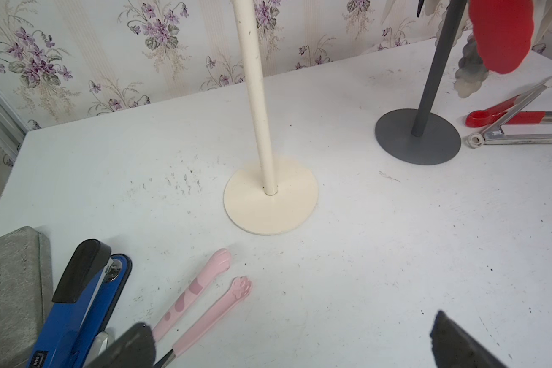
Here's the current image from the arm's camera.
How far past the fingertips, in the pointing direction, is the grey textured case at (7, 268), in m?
0.182 m

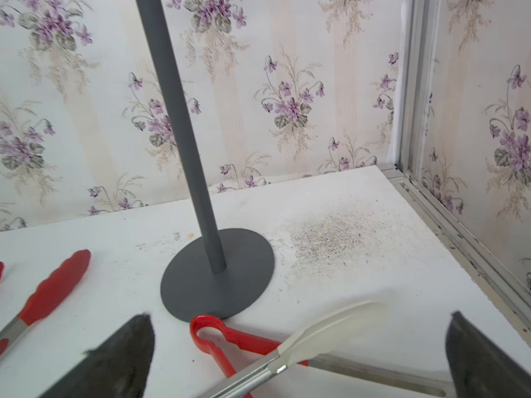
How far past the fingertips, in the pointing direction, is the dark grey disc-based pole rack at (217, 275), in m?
0.204 m

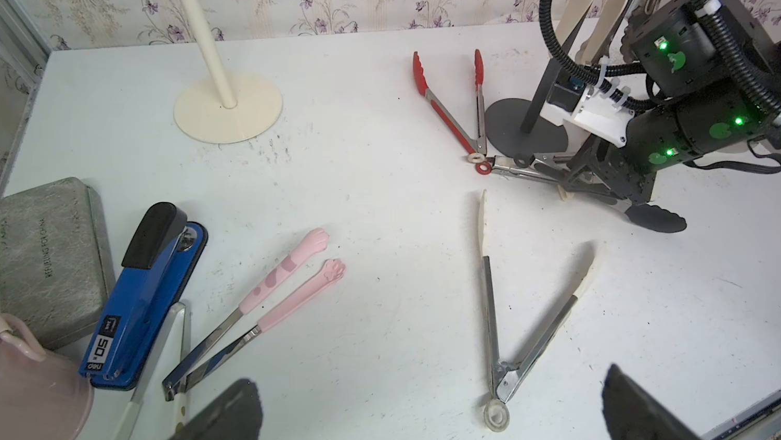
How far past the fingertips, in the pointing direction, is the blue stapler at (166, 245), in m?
0.216 m

